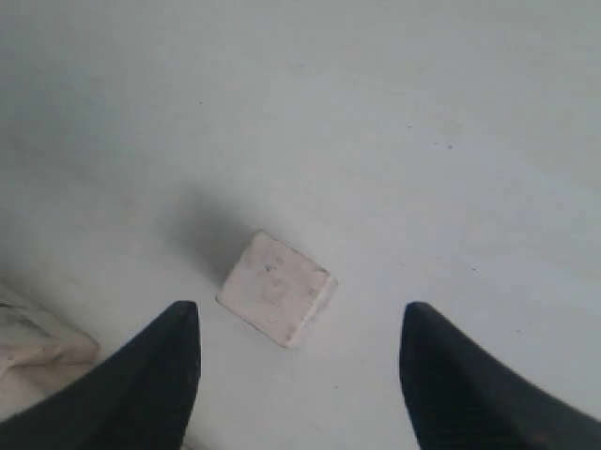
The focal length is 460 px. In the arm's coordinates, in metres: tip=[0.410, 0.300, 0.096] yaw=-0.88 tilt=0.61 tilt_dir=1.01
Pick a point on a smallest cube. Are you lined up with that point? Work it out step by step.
Smallest cube: pixel (276, 288)
Spot straight below the gripper: (344, 320)
Offset right in the picture ≈ -0.026 m
Offset up in the picture ≈ 0.014 m
Picture right, in the arm's axes = (cos(yaw), sin(yaw)) = (cos(-0.88), sin(-0.88)) = (0.637, -0.771)
Picture up, in the arm's axes = (-sin(yaw), cos(yaw)) = (0.771, 0.637)
Move = offset right × picture right + offset up × picture up = -0.026 × (0.637, -0.771) + 0.014 × (0.771, 0.637) = (-0.006, 0.029) m
Target = tip + move = (0.410, 0.300) + (-0.006, 0.029) = (0.404, 0.329) m
Distance to move = √((-0.006)² + 0.029²) = 0.030 m
Lined up (within 0.02 m)? 0.030 ≥ 0.02, so no
